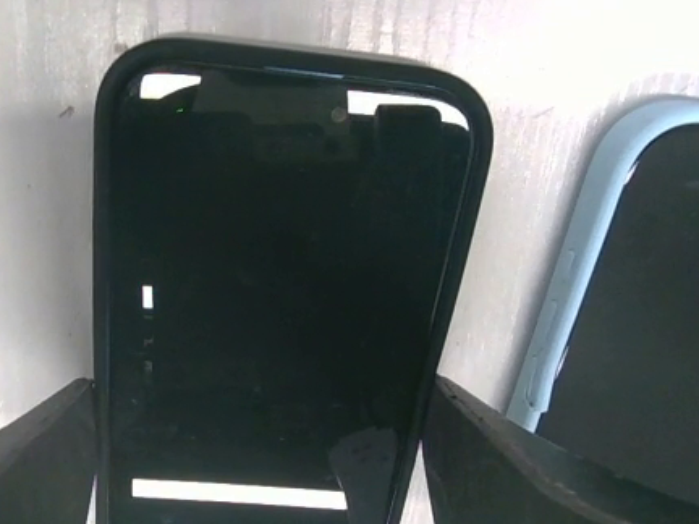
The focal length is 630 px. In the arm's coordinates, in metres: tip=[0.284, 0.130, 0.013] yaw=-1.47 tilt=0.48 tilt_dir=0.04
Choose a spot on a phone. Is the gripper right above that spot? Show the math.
Phone: at (287, 193)
Going straight down, the gripper lands at: (263, 390)
Error right in the image ≈ 0.004 m
Error up in the image ≈ 0.050 m
Image right, in the arm's axes = (cos(yaw), sin(yaw)) = (cos(-1.47), sin(-1.47)) = (0.101, -0.995)
Image up, in the arm's axes = (-sin(yaw), cos(yaw)) = (0.995, 0.101)
Move = error right · image right + error up · image up = 0.004 · (0.101, -0.995) + 0.050 · (0.995, 0.101) = (0.050, 0.001) m
New position = tip + move = (0.284, 0.130) + (0.050, 0.001) = (0.334, 0.131) m
Distance to move = √(0.050² + 0.001²) = 0.050 m
Lined up (within 0.02 m)? 0.050 ≥ 0.02, so no
